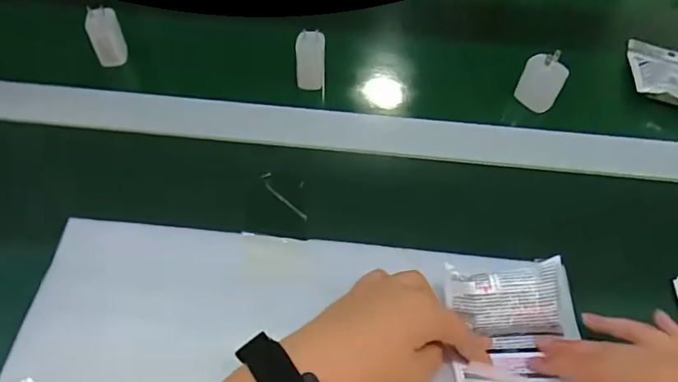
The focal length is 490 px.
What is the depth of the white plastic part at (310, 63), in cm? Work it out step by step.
Edges: (310, 30), (310, 90)
True span ≈ 6.5 cm
Span in pixels = 90 - 30 = 60 px
Distance = focal length × true span / span in pixels = 490 × 6.5 / 60 = 53.1 cm
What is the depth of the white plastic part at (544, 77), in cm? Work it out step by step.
Edges: (558, 49), (528, 109)
True span ≈ 7.2 cm
Span in pixels = √((558 - 528)² + (109 - 49)²) = 67 px
Distance = focal length × true span / span in pixels = 490 × 7.2 / 67 = 52.7 cm
